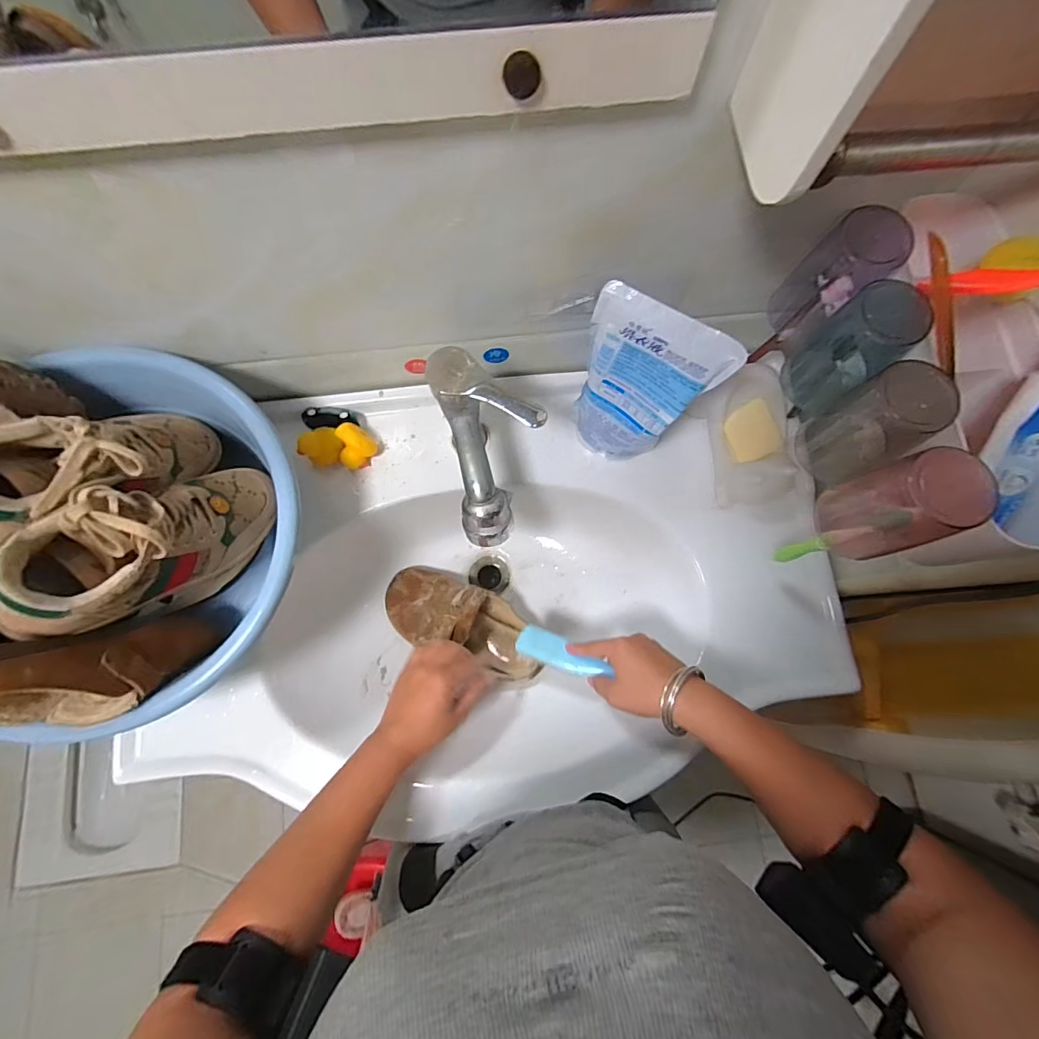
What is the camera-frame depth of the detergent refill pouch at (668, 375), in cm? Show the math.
Edges: (675, 309), (602, 455)
True size across the line of sight ≈ 16.5 cm
Size in the image = sqrt((675 - 602)^2 + (455 - 309)^2) = 163 px
Focal length ≈ 460 px
Distance = focal length * true size / size in the image = 460 * 16.5 / 163 = 46.6 cm
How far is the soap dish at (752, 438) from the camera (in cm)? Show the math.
Edges: (745, 365), (763, 501)
True size across the line of sight ≈ 15.7 cm
Size in the image = sqrt((763 - 745)^2 + (501 - 365)^2) = 137 px
Distance = focal length * true size / size in the image = 460 * 15.7 / 137 = 52.7 cm
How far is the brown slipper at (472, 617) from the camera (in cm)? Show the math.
Edges: (384, 607), (541, 666)
True size across the line of sight ≈ 22.4 cm
Size in the image = sqrt((541 - 384)^2 + (666 - 607)^2) = 168 px
Distance = focal length * true size / size in the image = 460 * 22.4 / 168 = 61.3 cm
